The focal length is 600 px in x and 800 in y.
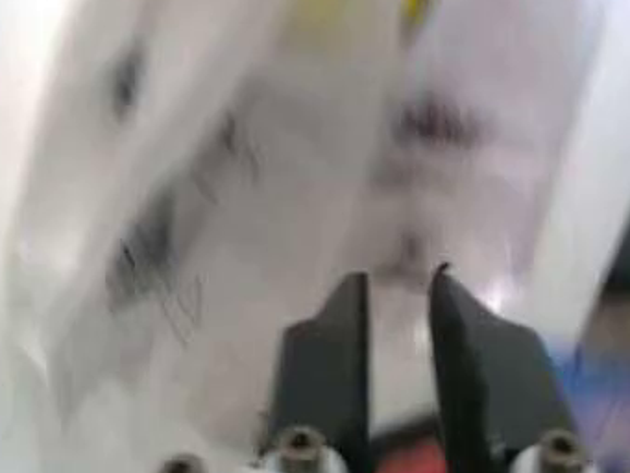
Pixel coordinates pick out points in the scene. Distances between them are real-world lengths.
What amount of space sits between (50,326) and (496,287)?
0.27 meters

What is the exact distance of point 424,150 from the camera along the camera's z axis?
356 mm

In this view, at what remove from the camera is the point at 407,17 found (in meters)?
0.33

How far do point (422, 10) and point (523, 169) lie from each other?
104 mm

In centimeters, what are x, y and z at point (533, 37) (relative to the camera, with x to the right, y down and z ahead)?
(12.4, -8.4, 34.2)

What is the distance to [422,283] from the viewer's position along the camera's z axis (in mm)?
389

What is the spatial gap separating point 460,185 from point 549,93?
2.57 inches

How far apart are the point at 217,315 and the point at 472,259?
17.7 centimetres

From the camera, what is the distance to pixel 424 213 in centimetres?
37.1

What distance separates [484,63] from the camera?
34.4cm

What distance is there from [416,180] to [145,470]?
0.23 m

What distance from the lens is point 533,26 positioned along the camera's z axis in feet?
1.11

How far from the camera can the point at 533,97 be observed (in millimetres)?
356

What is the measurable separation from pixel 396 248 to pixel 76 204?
18.6 centimetres

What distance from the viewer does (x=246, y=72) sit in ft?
0.81

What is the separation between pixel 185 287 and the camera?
12.27 inches

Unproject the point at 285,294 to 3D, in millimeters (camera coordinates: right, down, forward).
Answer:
(-13, 21, 279)

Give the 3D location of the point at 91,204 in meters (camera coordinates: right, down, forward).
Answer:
(-0.101, -0.010, 0.281)
